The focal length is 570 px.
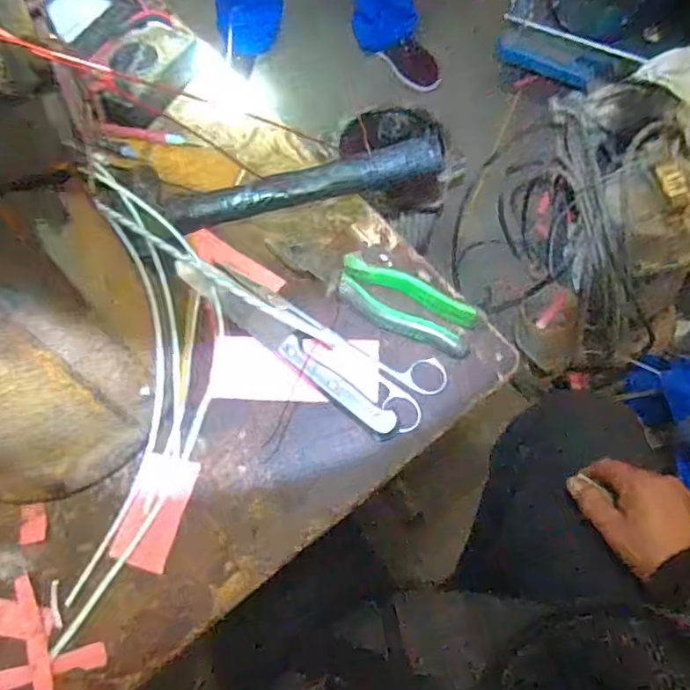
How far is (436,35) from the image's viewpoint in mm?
1377

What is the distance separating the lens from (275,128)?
0.573 metres

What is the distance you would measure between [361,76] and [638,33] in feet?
2.319

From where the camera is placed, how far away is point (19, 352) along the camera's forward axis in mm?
293

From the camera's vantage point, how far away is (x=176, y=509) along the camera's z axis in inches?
16.67

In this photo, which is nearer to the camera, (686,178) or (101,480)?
(101,480)

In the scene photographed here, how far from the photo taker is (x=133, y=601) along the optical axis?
40.0 cm

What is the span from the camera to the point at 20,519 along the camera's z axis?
41.5 cm

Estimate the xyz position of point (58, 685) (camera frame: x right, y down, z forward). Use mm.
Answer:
(-188, 223, 377)

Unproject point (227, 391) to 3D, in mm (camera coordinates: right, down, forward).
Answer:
(-93, 37, 455)

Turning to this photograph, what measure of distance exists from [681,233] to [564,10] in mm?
710

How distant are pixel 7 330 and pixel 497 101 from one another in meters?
1.331

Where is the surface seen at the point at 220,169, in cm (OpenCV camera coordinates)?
(-11.9, -16.7, 54.7)

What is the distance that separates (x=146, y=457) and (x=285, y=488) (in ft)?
0.353

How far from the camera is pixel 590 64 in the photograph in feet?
3.987

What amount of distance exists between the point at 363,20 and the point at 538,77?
0.467m

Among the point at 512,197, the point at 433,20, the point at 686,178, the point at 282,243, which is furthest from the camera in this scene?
the point at 433,20

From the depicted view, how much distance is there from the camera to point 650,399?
2.774 feet

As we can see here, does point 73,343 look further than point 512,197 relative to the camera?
No

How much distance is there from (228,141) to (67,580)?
40.7cm

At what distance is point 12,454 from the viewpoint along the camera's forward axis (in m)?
0.380

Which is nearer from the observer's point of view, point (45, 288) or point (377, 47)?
point (45, 288)

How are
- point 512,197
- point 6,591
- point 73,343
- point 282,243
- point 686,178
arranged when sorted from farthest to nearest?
point 512,197
point 686,178
point 282,243
point 6,591
point 73,343
